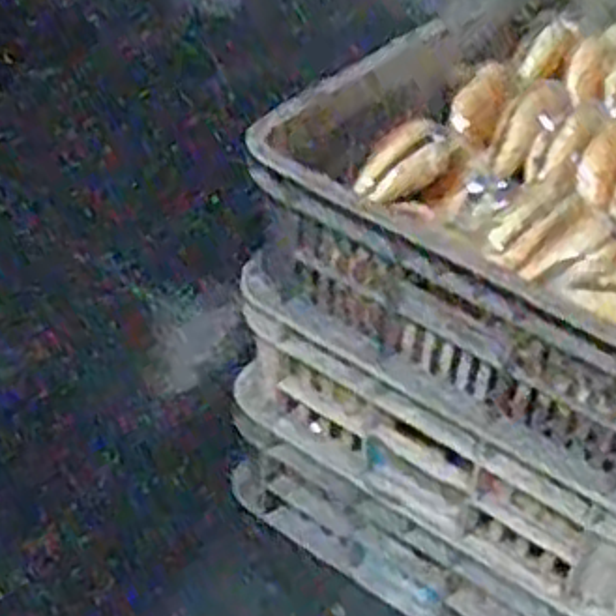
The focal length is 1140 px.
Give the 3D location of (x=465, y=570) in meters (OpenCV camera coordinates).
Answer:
(0.138, 0.229, 1.005)

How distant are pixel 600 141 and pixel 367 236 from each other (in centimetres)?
31.0

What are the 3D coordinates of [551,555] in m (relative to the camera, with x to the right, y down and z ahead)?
(0.193, 0.196, 0.904)

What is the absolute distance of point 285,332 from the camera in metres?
0.969

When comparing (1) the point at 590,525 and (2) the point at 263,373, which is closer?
(1) the point at 590,525

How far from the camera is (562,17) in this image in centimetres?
126.2

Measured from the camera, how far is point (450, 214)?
3.254ft

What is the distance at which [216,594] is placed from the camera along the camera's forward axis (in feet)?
3.674

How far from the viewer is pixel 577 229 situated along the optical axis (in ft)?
3.152

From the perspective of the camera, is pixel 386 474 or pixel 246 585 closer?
pixel 386 474

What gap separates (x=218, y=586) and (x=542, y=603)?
33.5 cm

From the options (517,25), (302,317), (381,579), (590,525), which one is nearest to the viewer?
(590,525)

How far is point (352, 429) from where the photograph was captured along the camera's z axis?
100.8 cm

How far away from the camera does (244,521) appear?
1166 mm

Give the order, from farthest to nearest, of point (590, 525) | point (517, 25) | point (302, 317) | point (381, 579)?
point (517, 25)
point (381, 579)
point (302, 317)
point (590, 525)

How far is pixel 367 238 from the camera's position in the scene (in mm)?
898

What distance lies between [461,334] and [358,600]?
36.9 cm

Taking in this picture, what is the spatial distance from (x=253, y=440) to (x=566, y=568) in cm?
32.0

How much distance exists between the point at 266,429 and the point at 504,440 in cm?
25.5

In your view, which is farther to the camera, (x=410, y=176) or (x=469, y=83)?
(x=469, y=83)

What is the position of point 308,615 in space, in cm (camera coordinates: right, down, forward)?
(0.1, 29.5, 112.2)

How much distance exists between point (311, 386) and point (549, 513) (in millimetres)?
235

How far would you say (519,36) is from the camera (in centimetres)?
122.3
